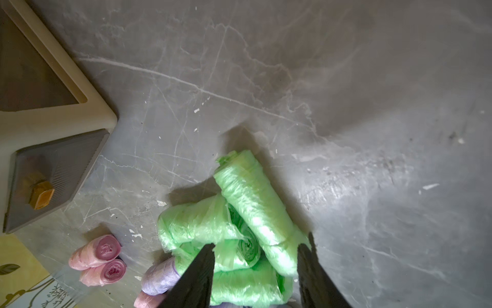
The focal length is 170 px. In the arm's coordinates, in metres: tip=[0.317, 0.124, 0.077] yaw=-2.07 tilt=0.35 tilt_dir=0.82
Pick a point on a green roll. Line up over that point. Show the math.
Green roll: pixel (248, 191)
Going straight down, the gripper lands at: (273, 199)
Gap right in the picture ≈ -0.019 m
Gap up in the picture ≈ 0.007 m
Picture right, in the arm's axes = (cos(yaw), sin(yaw)) = (cos(-2.07), sin(-2.07)) = (-0.479, -0.878)
Picture up, in the arm's axes = (-sin(yaw), cos(yaw)) = (0.878, -0.479)
Move = gap right * picture right + gap up * picture up = -0.019 * (-0.479, -0.878) + 0.007 * (0.878, -0.479) = (0.015, 0.013) m
Goal = tip + move = (0.317, 0.124) + (0.015, 0.013) = (0.332, 0.137) m
Distance to move = sqrt(0.015^2 + 0.013^2) = 0.01985 m
Lined up before the move (within 0.02 m)? 0.01985 < 0.02, so yes
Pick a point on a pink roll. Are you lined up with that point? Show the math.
Pink roll: pixel (101, 250)
Going straight down, the gripper lands at: (273, 199)
Gap right in the picture ≈ -0.275 m
Gap up in the picture ≈ -0.157 m
Picture right, in the arm's axes = (cos(yaw), sin(yaw)) = (cos(-2.07), sin(-2.07)) = (-0.479, -0.878)
Picture up, in the arm's axes = (-sin(yaw), cos(yaw)) = (0.878, -0.479)
Move = gap right * picture right + gap up * picture up = -0.275 * (-0.479, -0.878) + (-0.157) * (0.878, -0.479) = (-0.006, 0.317) m
Goal = tip + move = (0.317, 0.124) + (-0.006, 0.317) = (0.311, 0.441) m
Distance to move = sqrt((-0.006)^2 + 0.317^2) = 0.317 m
Lined up (within 0.02 m)? 0.317 >= 0.02, so no
